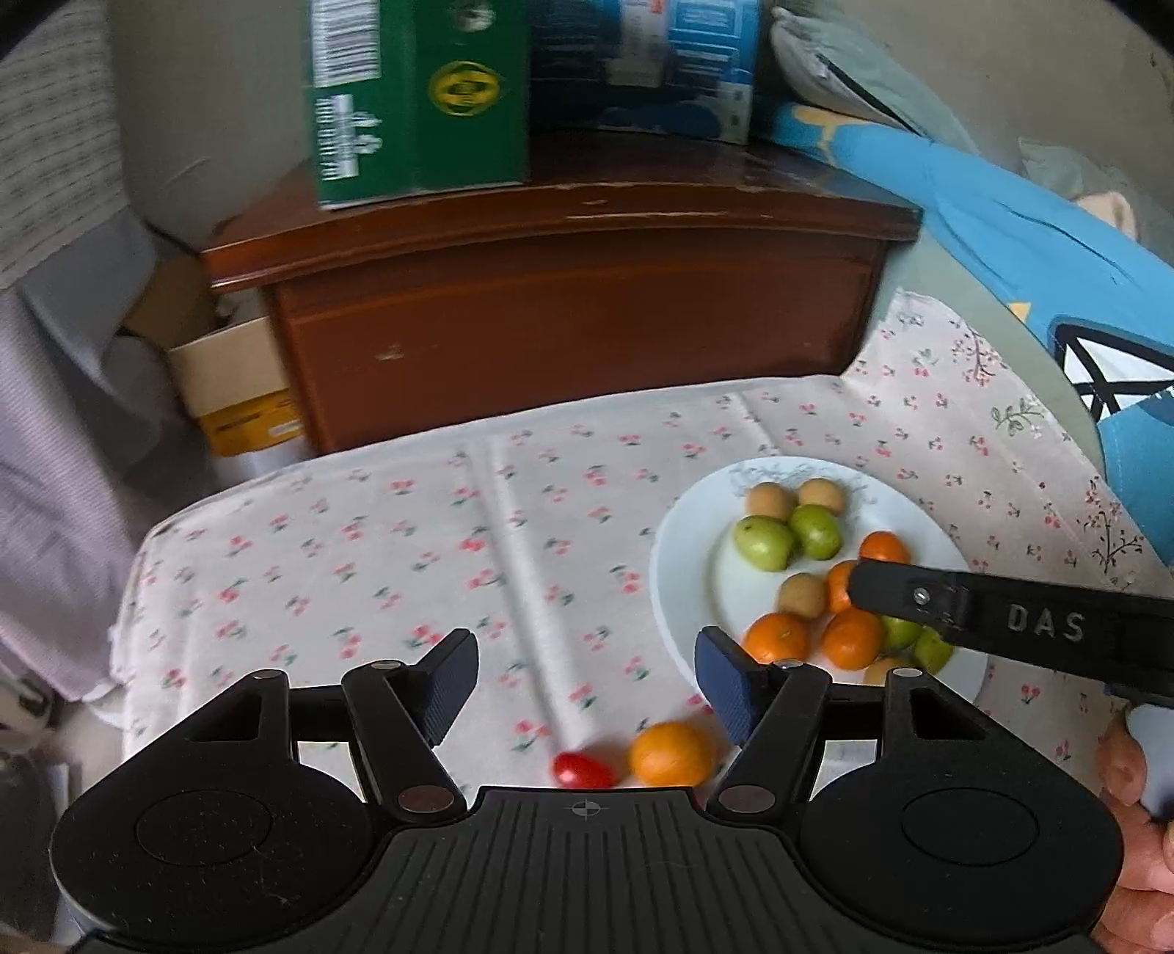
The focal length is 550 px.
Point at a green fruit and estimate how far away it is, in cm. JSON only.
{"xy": [764, 541], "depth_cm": 28.2}
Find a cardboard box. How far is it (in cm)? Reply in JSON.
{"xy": [417, 91], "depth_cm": 20.4}
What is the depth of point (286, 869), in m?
0.04
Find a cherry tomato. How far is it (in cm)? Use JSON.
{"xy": [572, 770], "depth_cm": 21.0}
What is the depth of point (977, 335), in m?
0.31
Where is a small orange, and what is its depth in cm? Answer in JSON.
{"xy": [853, 637], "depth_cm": 23.7}
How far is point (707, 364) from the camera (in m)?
0.40
